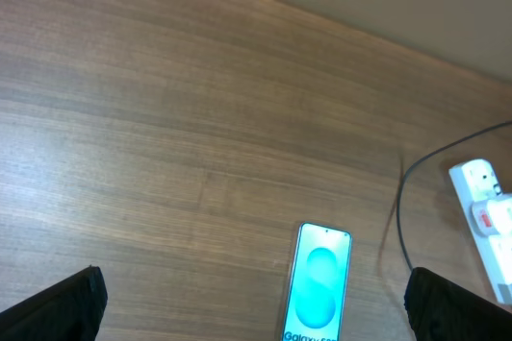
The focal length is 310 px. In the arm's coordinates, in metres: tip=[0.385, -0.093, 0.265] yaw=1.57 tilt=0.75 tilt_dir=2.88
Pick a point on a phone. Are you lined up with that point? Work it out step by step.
Phone: pixel (320, 273)
Going straight down, the gripper lands at: (199, 263)
Offset right in the picture: about 0.146 m
Offset up in the picture: about -0.011 m
Picture right, in the arm's axes = (cos(yaw), sin(yaw)) = (cos(1.57), sin(1.57)) = (0.001, 1.000)
Picture up, in the arm's axes = (-sin(yaw), cos(yaw)) = (-1.000, 0.001)
Move = offset right * picture right + offset up * picture up = 0.146 * (0.001, 1.000) + (-0.011) * (-1.000, 0.001) = (0.011, 0.146) m
New position = tip + move = (0.385, -0.093) + (0.011, 0.146) = (0.396, 0.053) m
Length of the move = sqrt(0.011^2 + 0.146^2) = 0.146 m
Lined up (within 0.02 m)? 0.146 >= 0.02, so no
